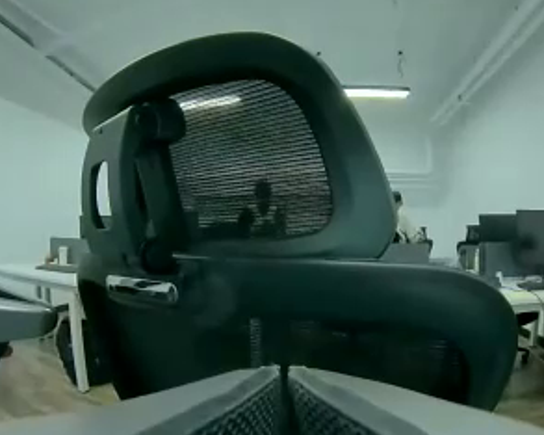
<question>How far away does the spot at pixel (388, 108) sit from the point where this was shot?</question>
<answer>About 4.42 metres</answer>
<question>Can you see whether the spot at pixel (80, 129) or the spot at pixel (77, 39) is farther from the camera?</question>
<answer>The spot at pixel (80, 129)</answer>
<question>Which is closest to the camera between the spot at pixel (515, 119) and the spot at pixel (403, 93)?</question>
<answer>The spot at pixel (515, 119)</answer>
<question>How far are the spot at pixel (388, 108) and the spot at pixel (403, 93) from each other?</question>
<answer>About 1.29 metres</answer>
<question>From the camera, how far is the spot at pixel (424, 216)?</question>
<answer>About 4.30 metres</answer>
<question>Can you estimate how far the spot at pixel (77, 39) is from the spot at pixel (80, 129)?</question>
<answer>About 1.38 metres</answer>
